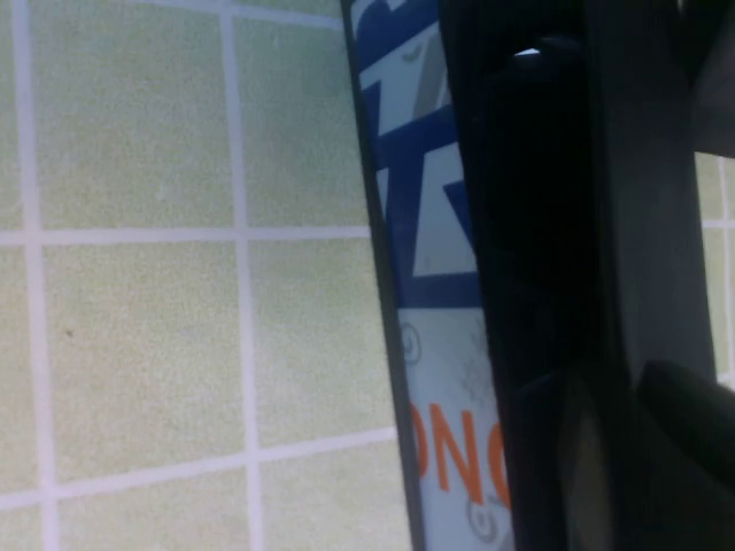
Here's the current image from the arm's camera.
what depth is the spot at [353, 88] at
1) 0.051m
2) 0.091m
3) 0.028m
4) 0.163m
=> 4) 0.163m
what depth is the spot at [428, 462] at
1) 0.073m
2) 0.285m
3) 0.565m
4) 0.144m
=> 4) 0.144m
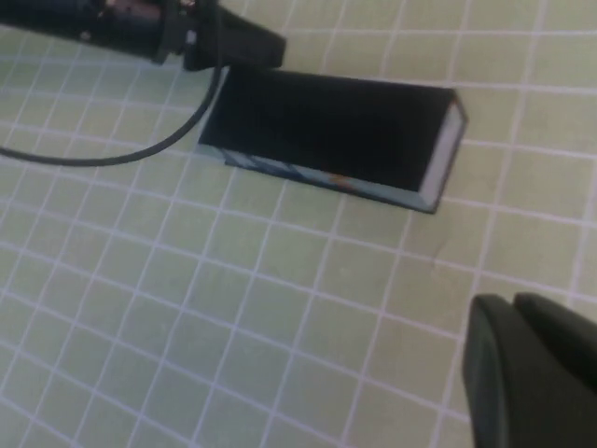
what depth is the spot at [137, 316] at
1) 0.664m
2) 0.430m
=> 2) 0.430m
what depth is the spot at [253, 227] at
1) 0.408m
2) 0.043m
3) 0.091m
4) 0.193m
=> 1) 0.408m
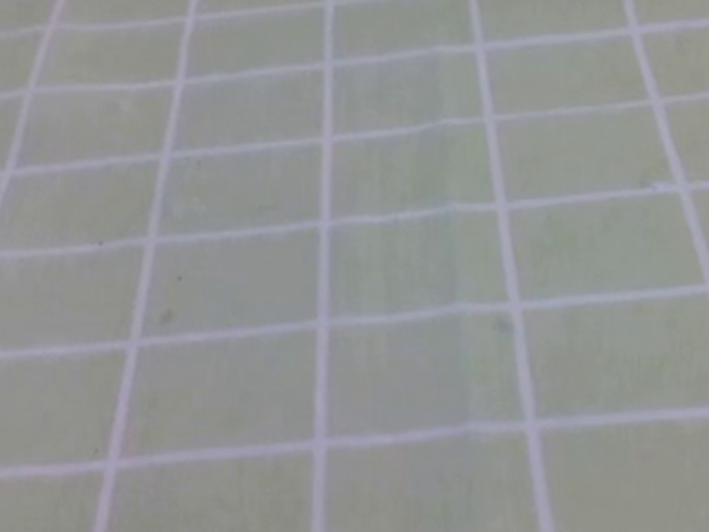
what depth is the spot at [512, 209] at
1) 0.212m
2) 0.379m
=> 2) 0.379m
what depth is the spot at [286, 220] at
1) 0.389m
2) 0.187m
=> 1) 0.389m
